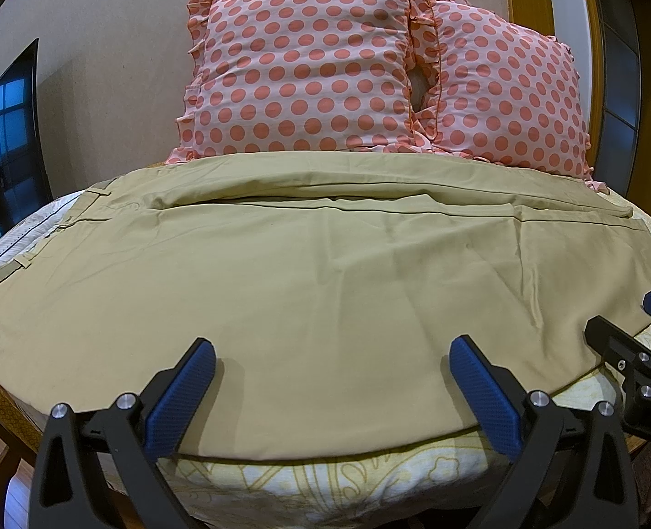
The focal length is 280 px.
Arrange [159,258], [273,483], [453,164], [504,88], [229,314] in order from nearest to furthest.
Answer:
[273,483]
[229,314]
[159,258]
[453,164]
[504,88]

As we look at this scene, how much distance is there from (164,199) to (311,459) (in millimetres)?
272

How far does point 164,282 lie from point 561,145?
664 mm

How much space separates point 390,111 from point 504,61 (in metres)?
0.270

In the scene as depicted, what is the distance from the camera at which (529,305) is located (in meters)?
0.130

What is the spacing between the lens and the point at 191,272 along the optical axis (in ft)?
0.555

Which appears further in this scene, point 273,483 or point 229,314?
point 229,314

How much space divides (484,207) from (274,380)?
9.90 inches

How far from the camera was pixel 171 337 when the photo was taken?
12.4 cm

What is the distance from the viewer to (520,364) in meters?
0.099

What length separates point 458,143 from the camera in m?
0.442

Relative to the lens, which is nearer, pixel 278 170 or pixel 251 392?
pixel 251 392

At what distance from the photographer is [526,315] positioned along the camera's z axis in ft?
0.405

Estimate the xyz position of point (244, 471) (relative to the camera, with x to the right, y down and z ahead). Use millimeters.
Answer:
(-28, 69, 73)

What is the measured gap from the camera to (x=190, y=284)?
159 millimetres

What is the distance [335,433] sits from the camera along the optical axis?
0.087 metres

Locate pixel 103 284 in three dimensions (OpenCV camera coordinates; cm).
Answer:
(-16.3, 1.4, 15.8)
